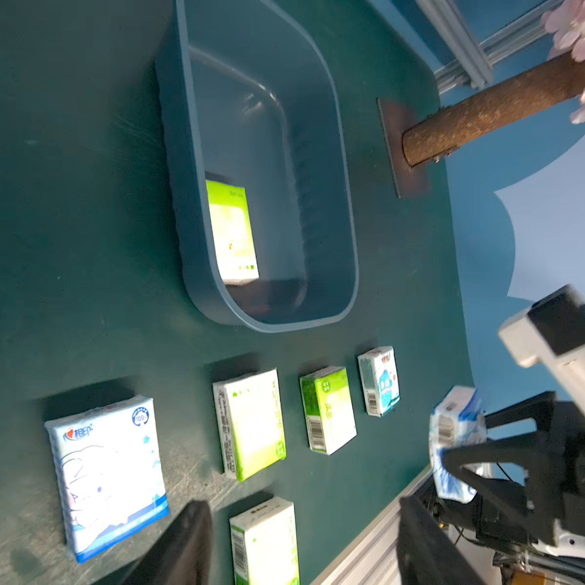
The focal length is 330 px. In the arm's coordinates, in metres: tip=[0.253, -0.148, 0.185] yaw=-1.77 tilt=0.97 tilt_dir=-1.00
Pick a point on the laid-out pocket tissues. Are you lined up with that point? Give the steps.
Laid-out pocket tissues: at (106, 471)
Spot straight below the gripper: (129, 433)
Gap right in the image ≈ -0.011 m
Gap up in the image ≈ -0.018 m
Image right, in the arm's axes = (cos(yaw), sin(yaw)) = (cos(-1.77), sin(-1.77)) = (-0.198, -0.980)
Image up, in the arm's axes = (-sin(yaw), cos(yaw)) = (0.980, -0.198)
Move = gap right × image right + gap up × image up = -0.011 × (-0.198, -0.980) + (-0.018) × (0.980, -0.198) = (-0.015, 0.014) m
Goal = tip + move = (0.253, -0.148) + (-0.015, 0.014) = (0.238, -0.134) m
Distance to move = √((-0.015)² + 0.014²) = 0.021 m
Lined up (within 0.02 m)? 0.021 ≥ 0.02, so no
